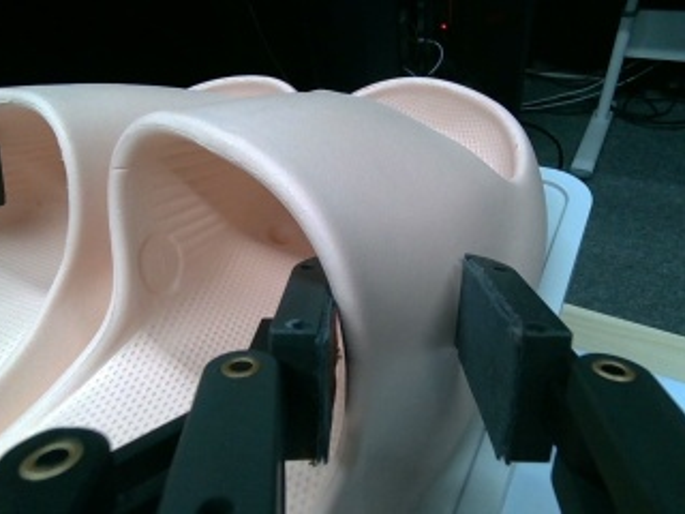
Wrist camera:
pixel <200, 294> z-depth - 16.2 centimetres
measured distance pixel <683, 478> to pixel <643, 131> - 195.5 centimetres
pixel <313, 178> depth from viewpoint - 8.6 centimetres
pixel <165, 264> minus pixel <630, 401> depth - 9.0 centimetres
